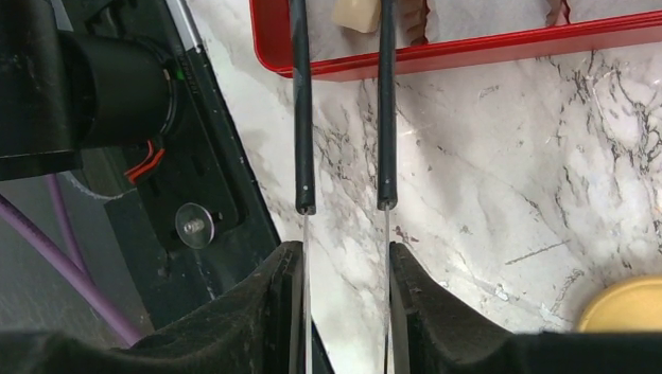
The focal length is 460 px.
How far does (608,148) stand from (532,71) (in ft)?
0.162

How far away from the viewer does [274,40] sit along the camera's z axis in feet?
0.671

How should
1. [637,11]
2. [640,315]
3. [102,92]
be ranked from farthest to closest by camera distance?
1. [102,92]
2. [640,315]
3. [637,11]

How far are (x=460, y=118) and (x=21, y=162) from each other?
192 millimetres

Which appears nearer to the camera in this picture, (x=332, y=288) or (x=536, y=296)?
(x=536, y=296)

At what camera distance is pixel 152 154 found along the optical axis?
0.301 m

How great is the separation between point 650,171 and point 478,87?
0.085 metres

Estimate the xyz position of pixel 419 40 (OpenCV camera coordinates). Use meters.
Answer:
(0.040, -0.066, 0.207)

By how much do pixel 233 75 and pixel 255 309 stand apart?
0.213 m

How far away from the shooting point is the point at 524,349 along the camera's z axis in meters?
0.032

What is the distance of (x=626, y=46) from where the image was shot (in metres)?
0.190

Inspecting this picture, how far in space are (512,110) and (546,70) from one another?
0.023 m

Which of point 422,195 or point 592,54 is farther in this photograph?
point 422,195

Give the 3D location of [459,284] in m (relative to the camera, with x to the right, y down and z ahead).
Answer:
(0.069, 0.052, 0.240)

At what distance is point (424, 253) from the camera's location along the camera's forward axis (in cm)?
24.5

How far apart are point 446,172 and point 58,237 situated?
0.286 metres

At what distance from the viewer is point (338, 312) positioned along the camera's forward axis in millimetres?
274

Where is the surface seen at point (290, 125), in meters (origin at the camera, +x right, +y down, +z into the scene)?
(-0.023, -0.035, 0.267)

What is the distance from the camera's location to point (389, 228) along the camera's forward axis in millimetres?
251

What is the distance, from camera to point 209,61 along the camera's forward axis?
284 millimetres

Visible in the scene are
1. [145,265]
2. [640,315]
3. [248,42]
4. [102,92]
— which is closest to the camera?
[640,315]

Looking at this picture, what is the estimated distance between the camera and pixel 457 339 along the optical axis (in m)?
0.069
